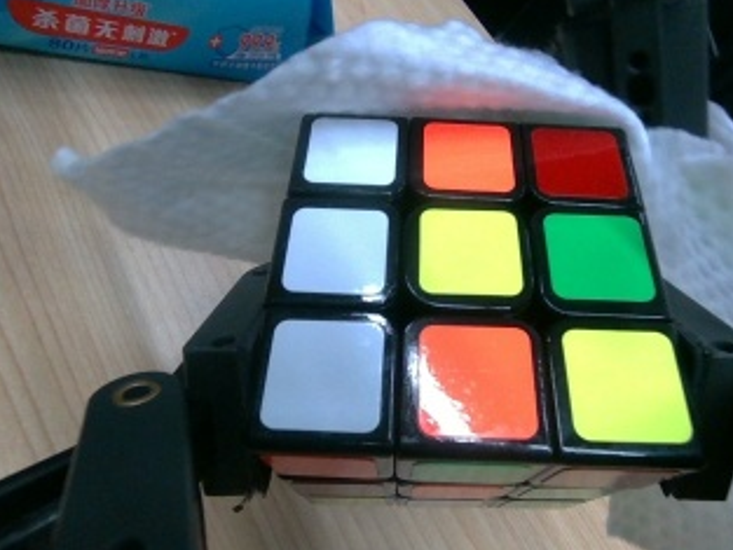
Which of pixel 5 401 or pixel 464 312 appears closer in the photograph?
pixel 464 312

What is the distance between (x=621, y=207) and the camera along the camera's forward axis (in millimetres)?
79

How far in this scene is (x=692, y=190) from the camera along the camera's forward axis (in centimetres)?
10.2

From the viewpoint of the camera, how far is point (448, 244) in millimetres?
80

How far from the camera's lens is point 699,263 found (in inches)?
4.23

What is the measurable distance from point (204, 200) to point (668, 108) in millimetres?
91

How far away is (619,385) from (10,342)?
152 millimetres

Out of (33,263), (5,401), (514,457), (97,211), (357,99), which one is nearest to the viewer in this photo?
(514,457)

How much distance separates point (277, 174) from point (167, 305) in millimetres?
93

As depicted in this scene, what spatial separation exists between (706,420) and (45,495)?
0.090 metres

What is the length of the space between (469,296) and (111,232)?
0.146 m

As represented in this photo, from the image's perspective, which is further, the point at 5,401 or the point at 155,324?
the point at 155,324

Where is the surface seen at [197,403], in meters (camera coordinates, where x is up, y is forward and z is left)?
(-0.018, 0.072, 0.023)

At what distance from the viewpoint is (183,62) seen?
0.228 metres

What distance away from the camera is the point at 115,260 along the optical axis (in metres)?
0.172

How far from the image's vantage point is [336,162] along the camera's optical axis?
0.285ft

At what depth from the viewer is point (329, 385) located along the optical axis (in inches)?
2.73

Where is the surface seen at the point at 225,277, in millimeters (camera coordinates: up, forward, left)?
(-1, 191, 52)

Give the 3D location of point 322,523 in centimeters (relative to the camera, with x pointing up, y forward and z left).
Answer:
(-7.7, 15.8, 1.4)

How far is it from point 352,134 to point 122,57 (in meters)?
0.172

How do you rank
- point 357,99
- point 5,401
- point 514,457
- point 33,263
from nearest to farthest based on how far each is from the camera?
point 514,457 < point 357,99 < point 5,401 < point 33,263

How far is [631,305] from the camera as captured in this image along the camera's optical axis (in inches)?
2.84

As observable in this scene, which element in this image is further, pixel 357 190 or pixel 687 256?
pixel 687 256
